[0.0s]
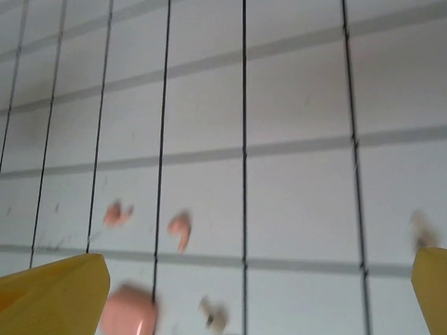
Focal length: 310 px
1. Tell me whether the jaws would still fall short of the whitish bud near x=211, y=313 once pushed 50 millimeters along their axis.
Yes
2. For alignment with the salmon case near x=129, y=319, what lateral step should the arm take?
117 millimeters to the left
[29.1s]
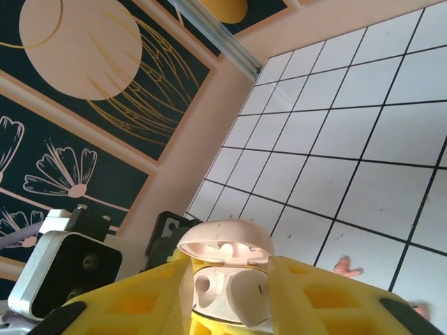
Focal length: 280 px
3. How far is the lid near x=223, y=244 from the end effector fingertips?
Approximately 23 millimeters
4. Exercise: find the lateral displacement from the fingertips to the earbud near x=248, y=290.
7 millimeters to the right
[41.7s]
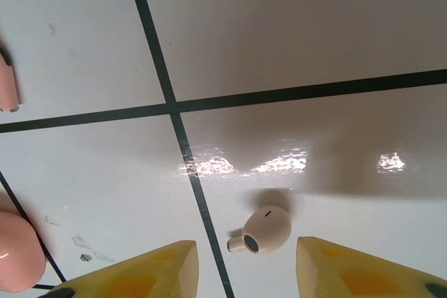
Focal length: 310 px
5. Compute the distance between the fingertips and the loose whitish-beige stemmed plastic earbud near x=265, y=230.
Approximately 15 millimeters
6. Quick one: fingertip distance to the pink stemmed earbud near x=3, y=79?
Approximately 108 millimeters
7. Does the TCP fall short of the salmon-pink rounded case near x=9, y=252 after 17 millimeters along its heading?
Yes
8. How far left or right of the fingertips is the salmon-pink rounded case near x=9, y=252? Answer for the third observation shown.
109 millimeters to the left
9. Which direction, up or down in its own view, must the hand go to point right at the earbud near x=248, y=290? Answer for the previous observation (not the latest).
Down
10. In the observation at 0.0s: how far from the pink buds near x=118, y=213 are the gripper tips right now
Approximately 294 millimeters
